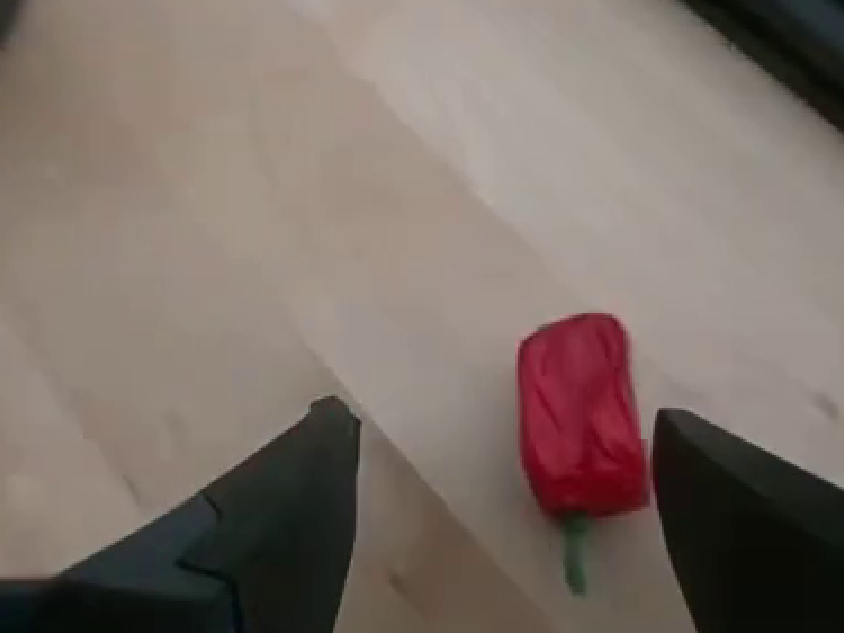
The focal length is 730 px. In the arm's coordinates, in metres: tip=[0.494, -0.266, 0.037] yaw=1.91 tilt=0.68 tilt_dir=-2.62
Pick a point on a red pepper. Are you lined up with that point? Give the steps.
Red pepper: at (581, 438)
Where the gripper would land if it went straight down: (524, 447)
Gap right in the image ≈ 0.010 m
Gap up in the image ≈ 0.001 m
Image right, in the arm's axes = (cos(yaw), sin(yaw)) = (cos(1.91), sin(1.91)) = (-0.333, 0.943)
Image up, in the arm's axes = (-sin(yaw), cos(yaw)) = (-0.943, -0.333)
Move = gap right * image right + gap up * image up = 0.010 * (-0.333, 0.943) + 0.001 * (-0.943, -0.333) = (-0.004, 0.009) m
Target = tip + move = (0.494, -0.266) + (-0.004, 0.009) = (0.490, -0.257) m
Distance to move = sqrt((-0.004)^2 + 0.009^2) = 0.010 m
Lined up (within 0.02 m)? 0.010 < 0.02, so yes
